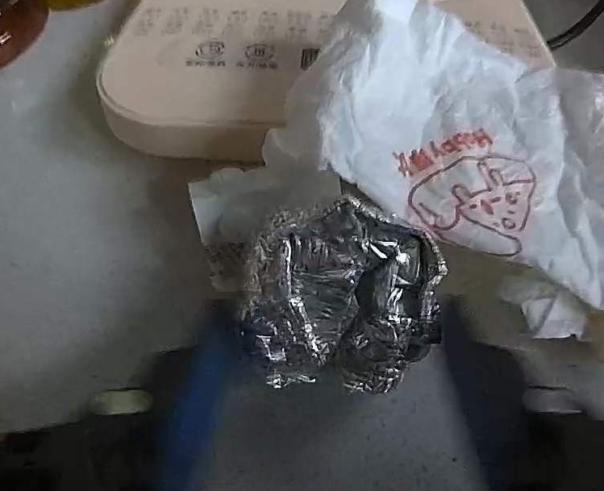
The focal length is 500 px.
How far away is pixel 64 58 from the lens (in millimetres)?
206

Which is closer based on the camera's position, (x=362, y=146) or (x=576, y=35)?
(x=362, y=146)

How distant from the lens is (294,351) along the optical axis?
107mm

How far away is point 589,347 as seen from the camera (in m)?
0.131

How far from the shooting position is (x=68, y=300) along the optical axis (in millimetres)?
139

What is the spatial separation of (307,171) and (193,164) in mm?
71

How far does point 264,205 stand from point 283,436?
0.059 meters

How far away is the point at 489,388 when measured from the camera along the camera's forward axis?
84 mm

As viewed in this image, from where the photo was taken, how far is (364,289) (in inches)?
4.18

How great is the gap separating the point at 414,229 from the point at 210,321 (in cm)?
4.9

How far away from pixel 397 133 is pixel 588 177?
0.063 m

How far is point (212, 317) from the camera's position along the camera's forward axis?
109mm

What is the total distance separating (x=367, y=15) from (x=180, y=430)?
11.3 centimetres

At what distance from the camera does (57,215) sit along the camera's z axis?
156 mm

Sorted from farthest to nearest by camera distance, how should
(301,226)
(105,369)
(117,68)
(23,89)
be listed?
(23,89) → (117,68) → (105,369) → (301,226)

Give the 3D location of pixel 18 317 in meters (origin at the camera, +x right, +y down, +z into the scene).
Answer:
(-0.088, 0.025, 0.135)

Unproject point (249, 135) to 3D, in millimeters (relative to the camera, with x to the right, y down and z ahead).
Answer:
(-16, -33, 146)

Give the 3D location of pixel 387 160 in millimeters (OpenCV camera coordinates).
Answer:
(20, -20, 115)

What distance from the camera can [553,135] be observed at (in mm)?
136

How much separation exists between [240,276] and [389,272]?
43mm

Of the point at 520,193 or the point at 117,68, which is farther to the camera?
the point at 117,68

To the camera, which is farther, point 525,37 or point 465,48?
point 525,37

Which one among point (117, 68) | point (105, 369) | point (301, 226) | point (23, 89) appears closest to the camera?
point (301, 226)
